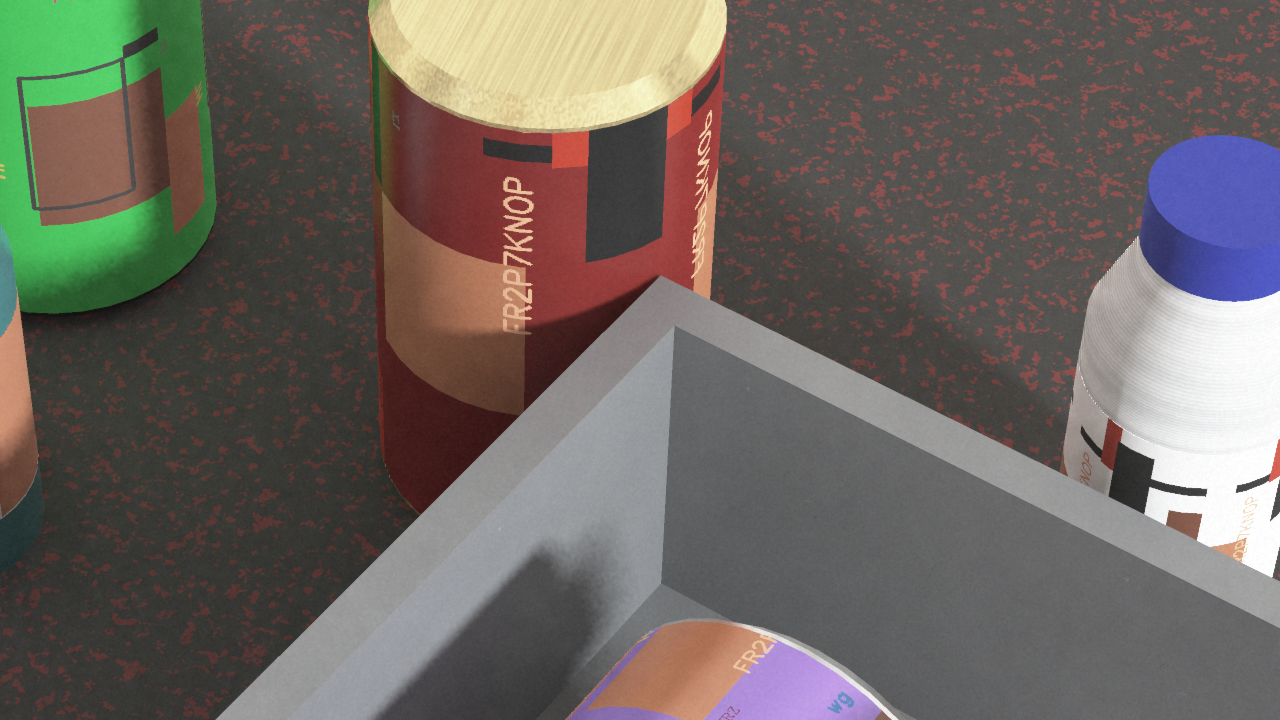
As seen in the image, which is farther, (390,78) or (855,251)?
(855,251)

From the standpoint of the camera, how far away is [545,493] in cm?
65.2

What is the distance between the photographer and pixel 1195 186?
2.125 feet

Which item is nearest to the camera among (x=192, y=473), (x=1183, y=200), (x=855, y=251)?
(x=1183, y=200)

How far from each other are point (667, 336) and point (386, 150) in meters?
0.062

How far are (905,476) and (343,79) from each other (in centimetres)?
22.6

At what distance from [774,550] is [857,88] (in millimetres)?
174

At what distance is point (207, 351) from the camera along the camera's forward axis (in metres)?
0.768

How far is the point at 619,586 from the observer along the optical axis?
70.2cm

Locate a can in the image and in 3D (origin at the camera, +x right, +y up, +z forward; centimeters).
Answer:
(526, 200), at (-2.1, 2.9, 65.6)

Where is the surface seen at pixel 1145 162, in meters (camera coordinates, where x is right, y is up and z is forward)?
(0.114, 0.045, 0.819)

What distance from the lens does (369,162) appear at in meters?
0.811

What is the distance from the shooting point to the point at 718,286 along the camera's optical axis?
78.6 centimetres

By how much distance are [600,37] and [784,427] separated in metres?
0.080

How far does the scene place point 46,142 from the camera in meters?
0.733

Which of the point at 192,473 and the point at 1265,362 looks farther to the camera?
the point at 192,473

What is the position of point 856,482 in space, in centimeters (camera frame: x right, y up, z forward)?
(4.0, -2.3, 66.6)

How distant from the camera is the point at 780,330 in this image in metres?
0.777
